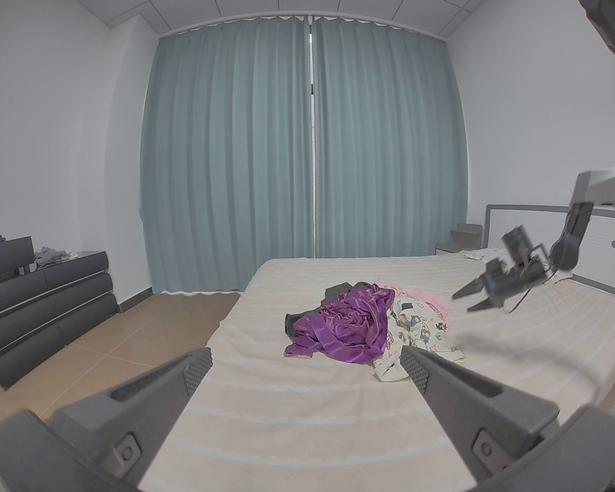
What is the true 3D distance from the point at column 374, row 140 to the point at column 178, row 156? Use m. 1.77 m
What distance separates the point at column 178, row 156 from the camera? Use m. 1.56 m
Give the depth of the point at column 263, row 125 relative to the camera. Use m. 1.57 m
Less than 1 m from the camera: is that where the point at column 176, row 162 is? nope
